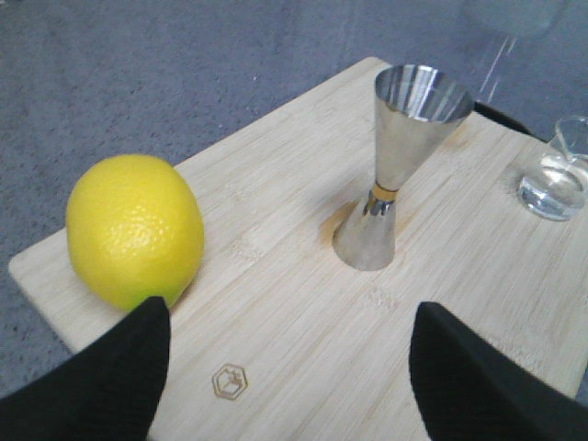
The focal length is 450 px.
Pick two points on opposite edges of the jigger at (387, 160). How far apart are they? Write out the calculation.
Actual size ≈ 12.2 cm
Opposite edges: (338, 254), (436, 70)
Size in the image = √((436 − 338)² + (254 − 70)²) = 208 px
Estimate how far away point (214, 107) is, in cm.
40.8
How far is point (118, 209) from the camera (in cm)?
21.0
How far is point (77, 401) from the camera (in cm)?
7.0
